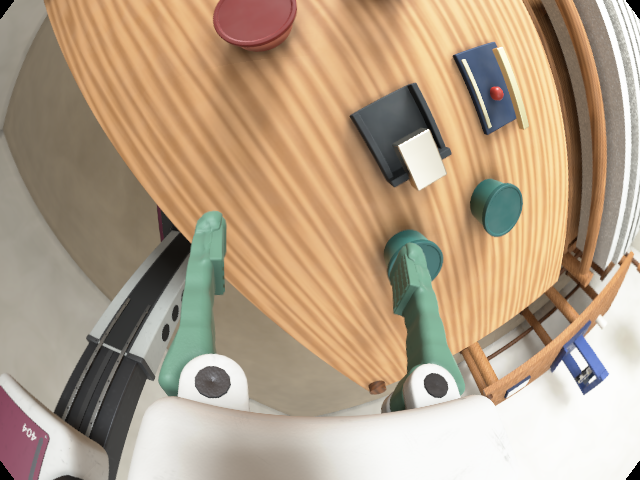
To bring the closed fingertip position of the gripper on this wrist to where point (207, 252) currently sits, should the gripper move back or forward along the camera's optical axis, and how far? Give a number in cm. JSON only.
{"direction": "back", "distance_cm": 4.3}

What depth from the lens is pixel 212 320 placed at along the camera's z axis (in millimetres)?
71

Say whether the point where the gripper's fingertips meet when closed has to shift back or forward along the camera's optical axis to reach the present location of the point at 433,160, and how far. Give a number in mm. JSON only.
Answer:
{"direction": "forward", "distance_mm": 152}

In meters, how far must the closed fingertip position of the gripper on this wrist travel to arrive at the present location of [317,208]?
0.24

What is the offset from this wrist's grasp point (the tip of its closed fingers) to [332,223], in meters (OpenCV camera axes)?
(0.024, -0.032, 0.254)

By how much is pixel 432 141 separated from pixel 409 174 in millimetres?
58

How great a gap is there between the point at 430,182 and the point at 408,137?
0.07m

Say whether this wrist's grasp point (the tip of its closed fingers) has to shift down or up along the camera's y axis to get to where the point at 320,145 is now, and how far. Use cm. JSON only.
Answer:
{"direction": "up", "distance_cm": 14.3}

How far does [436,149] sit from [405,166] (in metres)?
0.05

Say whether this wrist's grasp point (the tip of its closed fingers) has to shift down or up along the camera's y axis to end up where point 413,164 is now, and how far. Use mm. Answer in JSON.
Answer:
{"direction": "up", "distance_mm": 108}

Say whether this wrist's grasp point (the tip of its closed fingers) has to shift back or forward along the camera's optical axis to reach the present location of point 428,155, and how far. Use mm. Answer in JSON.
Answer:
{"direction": "forward", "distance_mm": 149}

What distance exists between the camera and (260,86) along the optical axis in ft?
0.90

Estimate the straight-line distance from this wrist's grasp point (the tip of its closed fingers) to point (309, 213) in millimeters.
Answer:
247

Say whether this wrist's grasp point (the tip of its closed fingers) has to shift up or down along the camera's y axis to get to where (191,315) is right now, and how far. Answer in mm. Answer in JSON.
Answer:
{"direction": "down", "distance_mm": 20}

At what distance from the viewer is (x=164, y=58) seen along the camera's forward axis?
22.8 cm

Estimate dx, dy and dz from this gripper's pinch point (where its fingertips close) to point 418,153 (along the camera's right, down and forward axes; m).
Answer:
(0.137, -0.122, 0.147)

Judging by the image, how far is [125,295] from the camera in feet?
1.74

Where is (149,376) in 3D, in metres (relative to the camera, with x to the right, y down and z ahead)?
(-0.443, 0.355, 0.421)

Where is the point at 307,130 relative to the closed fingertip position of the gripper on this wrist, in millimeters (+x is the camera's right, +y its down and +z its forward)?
(-15, -163, 177)

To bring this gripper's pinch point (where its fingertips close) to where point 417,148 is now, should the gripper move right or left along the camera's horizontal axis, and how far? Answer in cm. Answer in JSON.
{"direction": "right", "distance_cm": 13.4}
